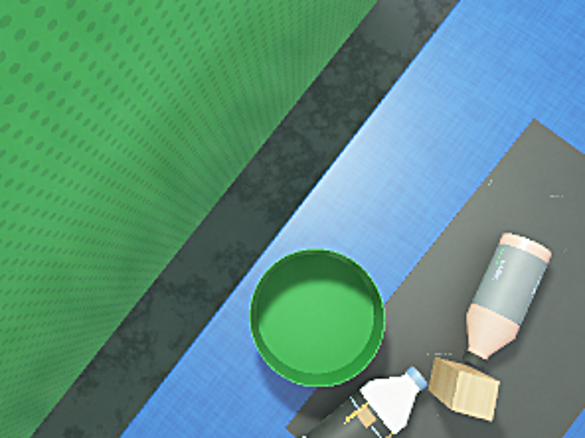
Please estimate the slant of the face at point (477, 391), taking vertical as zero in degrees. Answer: 90°
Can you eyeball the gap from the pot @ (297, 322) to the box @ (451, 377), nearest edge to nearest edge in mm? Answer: 87 mm
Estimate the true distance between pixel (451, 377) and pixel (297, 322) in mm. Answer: 215 mm
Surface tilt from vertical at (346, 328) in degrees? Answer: 90°
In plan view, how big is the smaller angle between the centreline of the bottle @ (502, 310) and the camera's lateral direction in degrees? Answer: 63°
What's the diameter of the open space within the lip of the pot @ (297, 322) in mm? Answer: 167 mm
